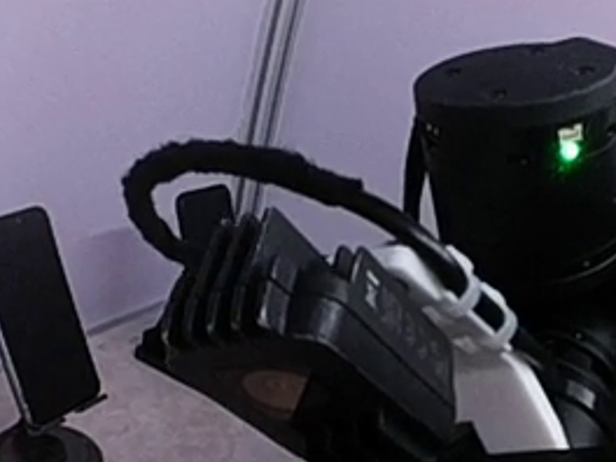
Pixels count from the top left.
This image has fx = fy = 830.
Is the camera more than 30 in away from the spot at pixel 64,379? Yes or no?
no

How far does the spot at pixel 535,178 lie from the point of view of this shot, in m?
0.204 m

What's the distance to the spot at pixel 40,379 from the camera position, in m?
0.551 m

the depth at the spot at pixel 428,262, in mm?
146 mm

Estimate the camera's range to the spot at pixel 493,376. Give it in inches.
6.5 in

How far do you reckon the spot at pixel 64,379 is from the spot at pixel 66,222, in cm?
23.6 cm

